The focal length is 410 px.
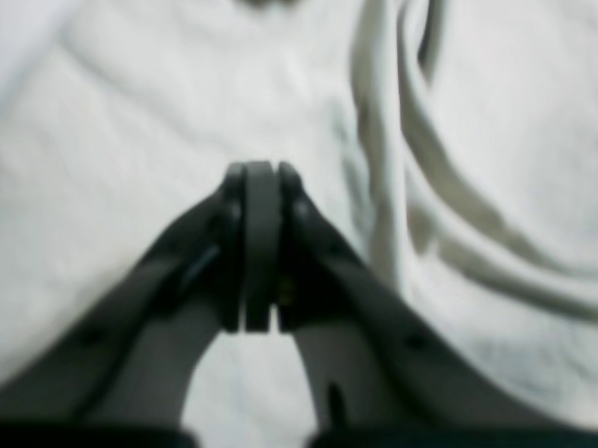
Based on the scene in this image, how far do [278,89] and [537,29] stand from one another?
19.8cm

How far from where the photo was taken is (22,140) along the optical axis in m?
0.14

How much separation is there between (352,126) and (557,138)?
0.17 meters

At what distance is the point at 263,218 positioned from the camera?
9.5cm

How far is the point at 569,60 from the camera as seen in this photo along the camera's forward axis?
0.29 meters

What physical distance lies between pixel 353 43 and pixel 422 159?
72 millimetres

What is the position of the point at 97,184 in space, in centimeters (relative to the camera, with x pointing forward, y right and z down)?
(14.8, -7.8, -1.5)

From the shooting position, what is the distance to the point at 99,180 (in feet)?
0.49

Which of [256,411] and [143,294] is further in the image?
[256,411]

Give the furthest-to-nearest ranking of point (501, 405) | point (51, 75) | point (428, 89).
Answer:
1. point (428, 89)
2. point (51, 75)
3. point (501, 405)

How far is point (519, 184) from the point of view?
10.59 inches

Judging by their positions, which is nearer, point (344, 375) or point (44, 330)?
point (344, 375)

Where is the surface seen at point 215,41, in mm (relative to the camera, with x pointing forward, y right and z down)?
(171, -37, -80)

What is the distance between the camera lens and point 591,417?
305 mm

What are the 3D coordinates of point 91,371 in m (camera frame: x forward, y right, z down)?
(0.054, -0.029, 0.020)

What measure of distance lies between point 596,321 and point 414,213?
0.18m

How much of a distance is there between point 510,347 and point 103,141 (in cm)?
25.9

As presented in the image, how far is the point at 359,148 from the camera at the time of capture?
0.21 m

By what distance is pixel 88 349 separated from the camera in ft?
0.19

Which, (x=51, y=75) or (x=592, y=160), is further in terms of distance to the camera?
(x=592, y=160)

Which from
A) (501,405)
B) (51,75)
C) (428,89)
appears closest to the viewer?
(501,405)

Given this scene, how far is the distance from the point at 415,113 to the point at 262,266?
0.540 ft

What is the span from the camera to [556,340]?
0.29 meters
